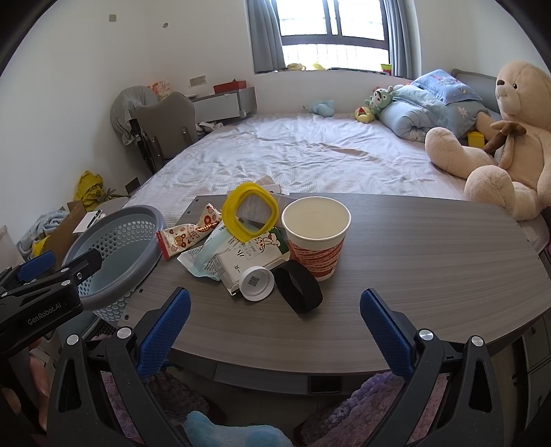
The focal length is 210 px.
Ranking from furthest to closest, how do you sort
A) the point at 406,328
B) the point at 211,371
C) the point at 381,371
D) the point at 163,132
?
the point at 163,132 → the point at 211,371 → the point at 381,371 → the point at 406,328

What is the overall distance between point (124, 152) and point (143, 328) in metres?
1.896

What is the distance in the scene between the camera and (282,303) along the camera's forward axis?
0.229 meters

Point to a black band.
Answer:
(297, 291)

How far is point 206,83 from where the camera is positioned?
1511 millimetres

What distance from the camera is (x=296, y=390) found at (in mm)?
377

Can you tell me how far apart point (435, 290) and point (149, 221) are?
525 mm

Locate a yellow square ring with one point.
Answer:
(249, 213)

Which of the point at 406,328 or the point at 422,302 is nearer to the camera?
the point at 406,328

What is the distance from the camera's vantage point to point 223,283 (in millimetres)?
249

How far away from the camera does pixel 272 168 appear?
732 millimetres

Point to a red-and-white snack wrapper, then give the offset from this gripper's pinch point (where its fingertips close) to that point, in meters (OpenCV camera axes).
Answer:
(187,237), offset (-0.138, -0.026, 0.181)

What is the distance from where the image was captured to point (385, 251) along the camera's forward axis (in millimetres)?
268

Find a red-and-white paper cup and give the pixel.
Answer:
(316, 237)

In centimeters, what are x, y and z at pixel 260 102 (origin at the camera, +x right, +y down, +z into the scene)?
(-13.7, -111.6, 160.5)

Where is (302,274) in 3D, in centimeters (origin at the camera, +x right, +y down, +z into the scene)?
(2.6, 4.3, 20.2)

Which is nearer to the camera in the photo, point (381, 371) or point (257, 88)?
point (381, 371)

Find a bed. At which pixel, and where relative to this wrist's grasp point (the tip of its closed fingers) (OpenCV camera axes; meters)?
(310, 154), offset (0.136, -0.339, 0.676)

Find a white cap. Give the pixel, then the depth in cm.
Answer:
(256, 283), 23.7 cm

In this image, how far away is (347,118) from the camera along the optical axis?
1.361m

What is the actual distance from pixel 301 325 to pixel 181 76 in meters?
2.200

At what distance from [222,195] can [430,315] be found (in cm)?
41.4

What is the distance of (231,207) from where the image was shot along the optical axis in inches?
11.26
